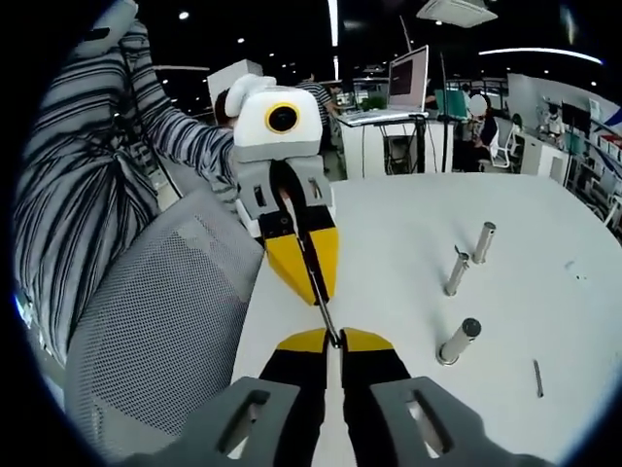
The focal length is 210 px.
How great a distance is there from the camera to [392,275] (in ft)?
0.889

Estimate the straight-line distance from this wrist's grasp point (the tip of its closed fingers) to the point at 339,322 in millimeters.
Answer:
108

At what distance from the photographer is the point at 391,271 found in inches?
10.87

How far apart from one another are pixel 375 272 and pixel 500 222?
0.312 m

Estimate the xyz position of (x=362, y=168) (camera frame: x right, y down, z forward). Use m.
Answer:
(0.406, -0.721, 2.014)

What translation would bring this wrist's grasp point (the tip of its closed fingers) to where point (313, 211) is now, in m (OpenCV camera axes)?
(-0.011, -0.082, 0.024)

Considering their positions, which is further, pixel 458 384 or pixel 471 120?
pixel 471 120

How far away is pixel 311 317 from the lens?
0.782 ft

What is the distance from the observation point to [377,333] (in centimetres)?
20.7

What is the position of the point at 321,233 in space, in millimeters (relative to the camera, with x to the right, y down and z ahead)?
(-1, -4, 138)

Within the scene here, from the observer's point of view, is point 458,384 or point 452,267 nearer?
point 458,384

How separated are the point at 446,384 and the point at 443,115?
1931 millimetres

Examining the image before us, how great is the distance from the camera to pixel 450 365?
0.154 metres

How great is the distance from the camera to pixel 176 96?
2.953 m

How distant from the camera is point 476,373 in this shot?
13.5 centimetres

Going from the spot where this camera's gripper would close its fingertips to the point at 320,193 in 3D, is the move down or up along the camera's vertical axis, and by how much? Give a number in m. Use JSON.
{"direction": "up", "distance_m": 0.098}

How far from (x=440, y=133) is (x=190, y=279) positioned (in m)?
2.209

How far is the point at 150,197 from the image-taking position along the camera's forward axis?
0.682 ft

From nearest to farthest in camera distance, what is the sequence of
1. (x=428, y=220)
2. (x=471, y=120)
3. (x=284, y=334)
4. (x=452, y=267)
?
(x=284, y=334)
(x=452, y=267)
(x=428, y=220)
(x=471, y=120)

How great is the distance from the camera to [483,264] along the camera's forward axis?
9.76 inches

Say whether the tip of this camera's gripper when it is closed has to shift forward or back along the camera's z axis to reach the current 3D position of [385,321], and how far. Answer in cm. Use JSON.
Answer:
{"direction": "forward", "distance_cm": 9.2}

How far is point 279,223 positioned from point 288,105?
0.090 metres

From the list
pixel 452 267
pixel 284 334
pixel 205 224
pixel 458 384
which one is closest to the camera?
pixel 458 384

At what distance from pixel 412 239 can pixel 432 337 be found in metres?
0.175

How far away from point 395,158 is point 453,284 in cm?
267.5

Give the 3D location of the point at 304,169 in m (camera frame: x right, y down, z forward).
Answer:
(-0.016, -0.060, 0.173)

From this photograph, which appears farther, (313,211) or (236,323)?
(236,323)
